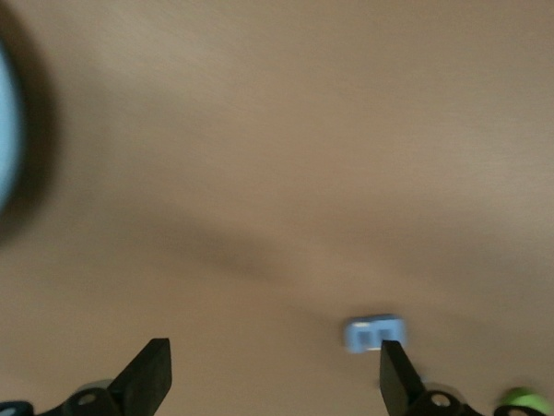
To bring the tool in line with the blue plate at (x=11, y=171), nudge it left.
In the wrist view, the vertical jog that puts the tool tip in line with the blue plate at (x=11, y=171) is 90 mm up.
